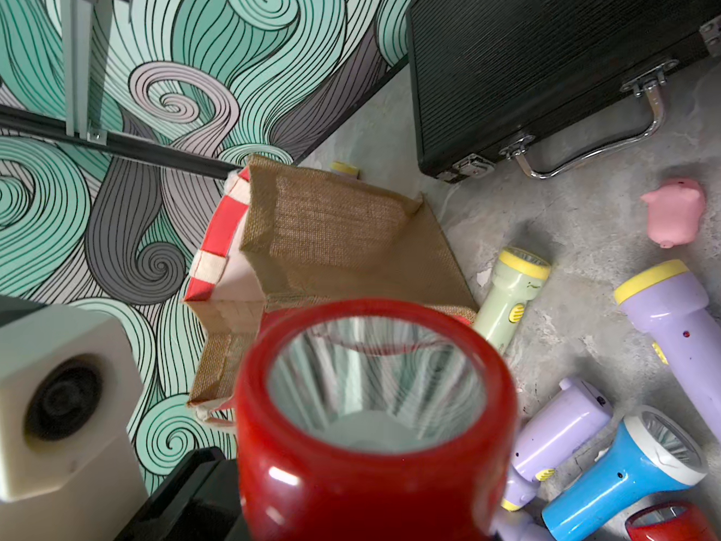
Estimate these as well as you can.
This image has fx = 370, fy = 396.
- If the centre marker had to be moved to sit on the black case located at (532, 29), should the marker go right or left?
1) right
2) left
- 1
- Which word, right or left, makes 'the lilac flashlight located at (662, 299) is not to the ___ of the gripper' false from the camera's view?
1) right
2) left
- 1
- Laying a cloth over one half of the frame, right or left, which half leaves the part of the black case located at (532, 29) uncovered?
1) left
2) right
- 1
